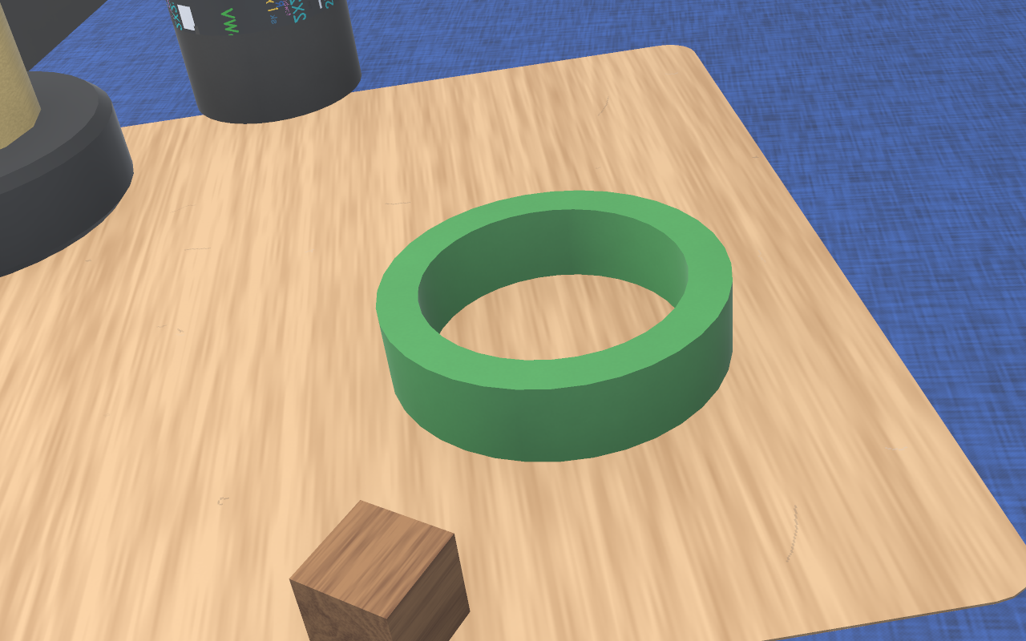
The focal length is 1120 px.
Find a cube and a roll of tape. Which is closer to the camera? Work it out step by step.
Cube: pixel (381, 581), depth ≈ 22.7 cm
Roll of tape: pixel (567, 390), depth ≈ 27.4 cm
Compare the depths: 22.7 < 27.4
Answer: cube
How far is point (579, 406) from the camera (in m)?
0.28
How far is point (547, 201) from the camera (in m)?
0.35
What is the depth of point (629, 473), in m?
0.28
